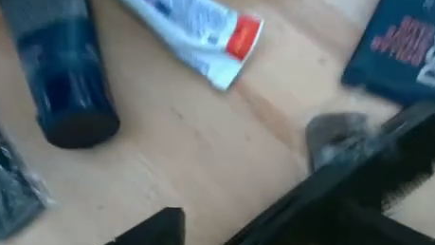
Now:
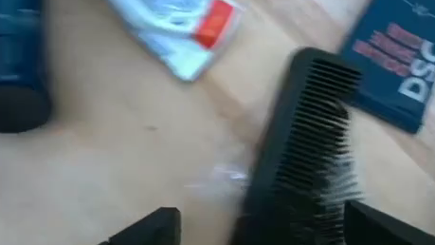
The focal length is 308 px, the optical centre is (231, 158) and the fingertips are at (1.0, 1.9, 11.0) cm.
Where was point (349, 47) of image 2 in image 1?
[367, 45]
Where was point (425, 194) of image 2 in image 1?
out of view
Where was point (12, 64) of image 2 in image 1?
[84, 93]
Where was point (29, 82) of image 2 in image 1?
[99, 106]
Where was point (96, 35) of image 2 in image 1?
[142, 59]
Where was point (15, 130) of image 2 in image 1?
[89, 145]
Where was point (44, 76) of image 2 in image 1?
[108, 100]
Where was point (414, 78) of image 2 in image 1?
[430, 65]
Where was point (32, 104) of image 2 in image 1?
[102, 124]
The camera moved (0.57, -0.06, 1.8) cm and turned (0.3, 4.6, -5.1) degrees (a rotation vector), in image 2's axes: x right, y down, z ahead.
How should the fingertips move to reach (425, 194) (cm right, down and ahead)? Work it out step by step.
In image 1: out of view, so can't triangulate
Depth by eye ≈ 11.8 cm
Right of the camera = (x − centre x) × depth / focal length = (425 − 231) × 11.8 / 308 = 7.4 cm
Down from the camera = (y − centre y) × depth / focal length = (194 − 158) × 11.8 / 308 = 1.4 cm
Offset = (right, down, depth) − fingertips = (7.4, 1.4, 11.8) − (1.0, 1.9, 11.0) = (6.4, -0.5, 0.8) cm
Between the fingers? no
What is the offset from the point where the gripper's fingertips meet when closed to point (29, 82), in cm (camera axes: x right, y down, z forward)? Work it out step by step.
In image 1: (99, 106)
Lens distortion: small
Without the rotation = (99, 106) rotated by (-0.3, -4.6, 5.1) degrees = (74, 93)
Parallax in x = 74 − 29 = 45 px
Pixels from centre = 74 − 231 = -157 px
Depth = (focal length × move right − pixels from centre × move ahead) / parallax = (308 × 0.57 − (-157) × 1.8) / 45 = (175.56 − (-282.6)) / 45 = 458.16 / 45 = 10.2 cm
Right of the camera = (x − centre x) × depth / focal length = (29 − 231) × 10.2 / 308 = -6.7 cm
Down from the camera = (y − centre y) × depth / focal length = (82 − 158) × 10.2 / 308 = -2.5 cm
Offset = (right, down, depth) − fingertips = (-6.7, -2.5, 10.2) − (1.0, 1.9, 11.0) = (-7.7, -4.4, -0.8) cm
Between the fingers? no
